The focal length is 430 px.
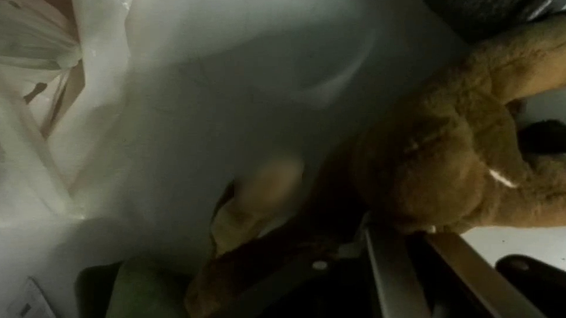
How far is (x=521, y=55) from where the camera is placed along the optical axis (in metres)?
0.145

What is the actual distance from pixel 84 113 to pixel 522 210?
0.271m

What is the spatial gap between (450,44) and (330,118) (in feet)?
0.230

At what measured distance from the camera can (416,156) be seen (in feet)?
0.425

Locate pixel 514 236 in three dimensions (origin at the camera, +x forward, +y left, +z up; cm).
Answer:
(19.1, -10.7, -3.6)

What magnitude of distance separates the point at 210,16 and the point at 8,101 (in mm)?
121

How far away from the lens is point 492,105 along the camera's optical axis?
0.456 feet

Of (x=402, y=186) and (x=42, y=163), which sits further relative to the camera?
(x=42, y=163)

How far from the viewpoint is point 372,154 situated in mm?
141

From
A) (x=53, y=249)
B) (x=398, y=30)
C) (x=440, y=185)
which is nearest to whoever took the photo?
(x=440, y=185)

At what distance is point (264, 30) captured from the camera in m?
0.252

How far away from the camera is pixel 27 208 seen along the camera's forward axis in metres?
0.306

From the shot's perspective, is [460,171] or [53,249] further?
[53,249]

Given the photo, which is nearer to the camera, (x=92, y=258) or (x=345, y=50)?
(x=345, y=50)

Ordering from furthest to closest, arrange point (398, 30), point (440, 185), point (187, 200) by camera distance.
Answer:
point (187, 200) > point (398, 30) > point (440, 185)

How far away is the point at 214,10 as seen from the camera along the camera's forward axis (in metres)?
0.267

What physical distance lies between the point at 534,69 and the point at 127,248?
0.801ft

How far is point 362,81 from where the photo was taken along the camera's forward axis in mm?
226

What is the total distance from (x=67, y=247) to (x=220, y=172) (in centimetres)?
12.7

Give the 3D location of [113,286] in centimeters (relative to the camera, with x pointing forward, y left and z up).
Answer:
(23.8, 9.1, -6.9)

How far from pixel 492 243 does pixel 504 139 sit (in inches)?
3.21

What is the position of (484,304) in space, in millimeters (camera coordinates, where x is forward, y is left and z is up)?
(92, -45, -32)

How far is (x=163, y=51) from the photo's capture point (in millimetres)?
281
